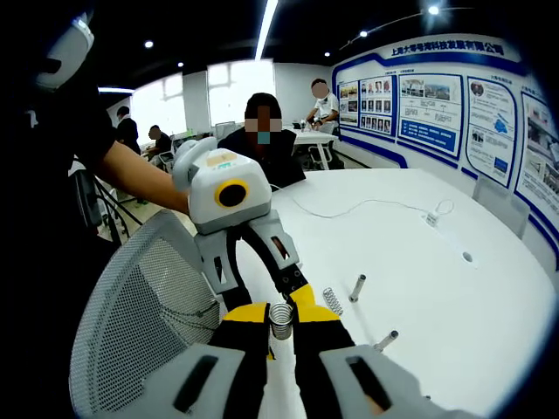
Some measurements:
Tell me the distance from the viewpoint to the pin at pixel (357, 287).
Approximately 25.1 cm
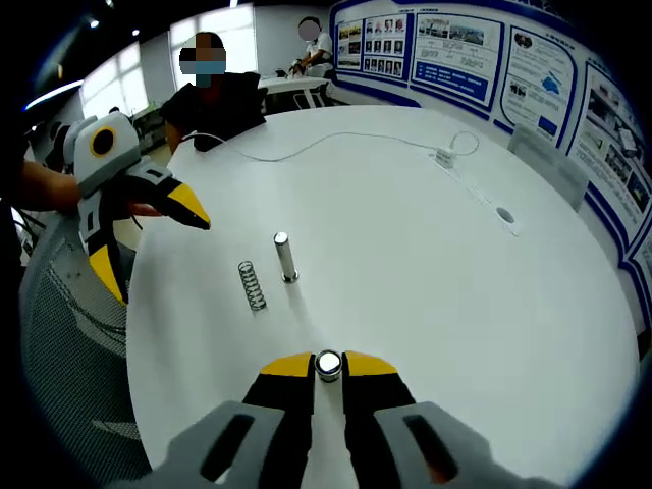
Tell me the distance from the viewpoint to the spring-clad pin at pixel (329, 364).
Approximately 11.3 cm
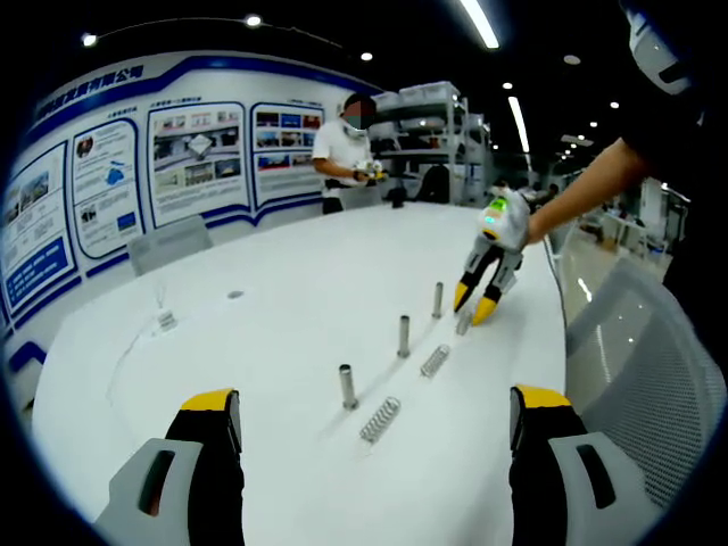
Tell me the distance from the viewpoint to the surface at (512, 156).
Approximately 431.6 cm
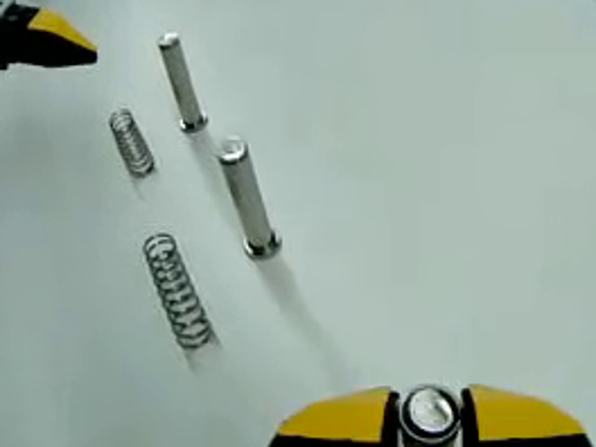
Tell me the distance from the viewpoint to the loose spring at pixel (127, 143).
Approximately 26.0 cm
